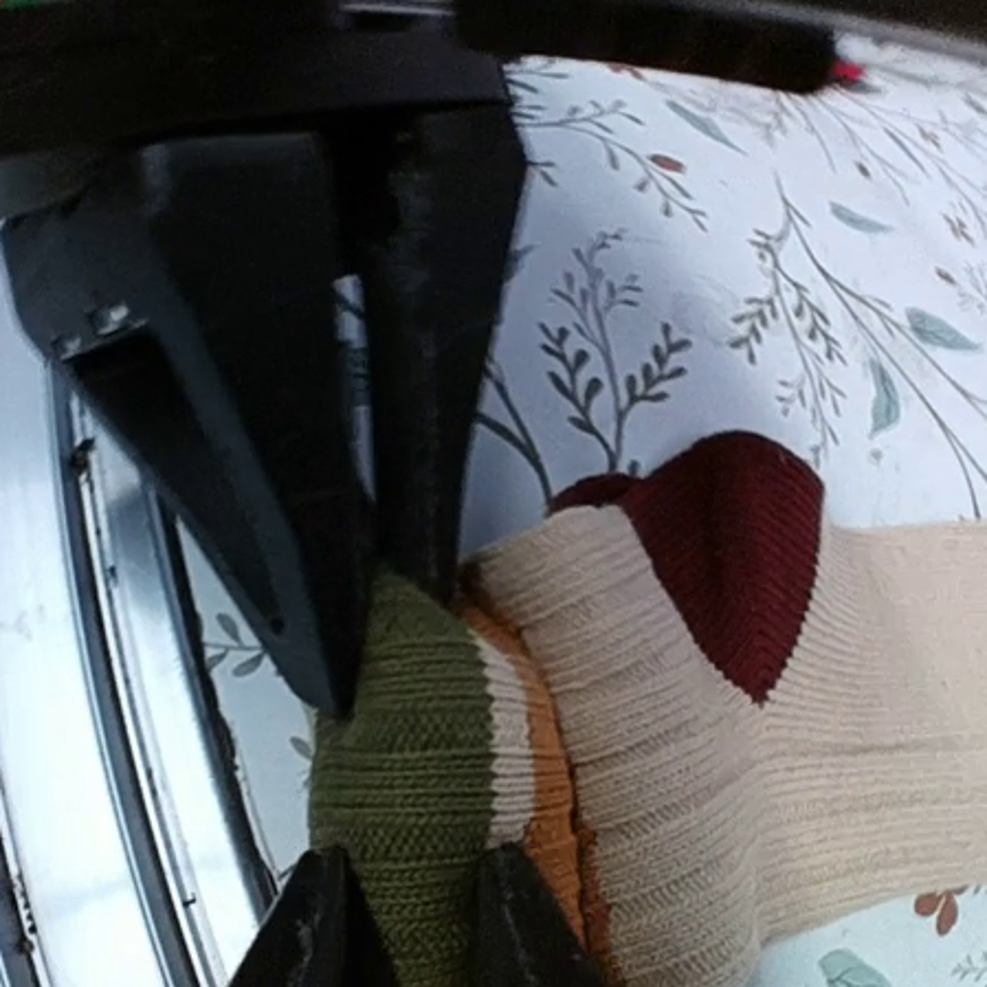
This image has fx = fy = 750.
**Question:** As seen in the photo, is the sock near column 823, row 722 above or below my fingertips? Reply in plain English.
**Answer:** The sock near column 823, row 722 appears above the fingertips in the photo.

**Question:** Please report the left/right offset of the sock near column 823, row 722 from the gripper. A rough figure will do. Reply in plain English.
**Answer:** Should be 7 centimetres right.

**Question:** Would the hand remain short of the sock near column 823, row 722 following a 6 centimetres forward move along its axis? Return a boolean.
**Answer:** False

